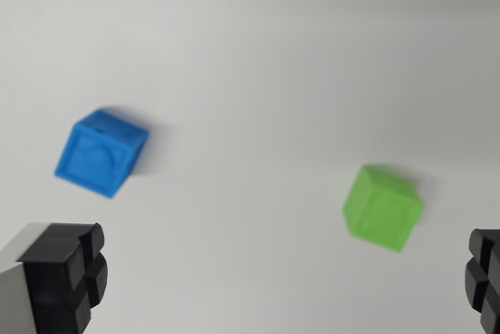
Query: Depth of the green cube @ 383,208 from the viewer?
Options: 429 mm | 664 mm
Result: 429 mm
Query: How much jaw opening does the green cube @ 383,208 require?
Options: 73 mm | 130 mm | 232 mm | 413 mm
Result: 73 mm
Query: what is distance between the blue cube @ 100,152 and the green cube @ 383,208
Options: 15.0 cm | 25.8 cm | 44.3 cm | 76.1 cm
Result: 25.8 cm
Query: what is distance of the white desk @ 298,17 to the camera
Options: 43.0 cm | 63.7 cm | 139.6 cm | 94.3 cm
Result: 43.0 cm
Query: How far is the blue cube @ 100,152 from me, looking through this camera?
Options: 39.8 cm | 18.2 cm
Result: 39.8 cm
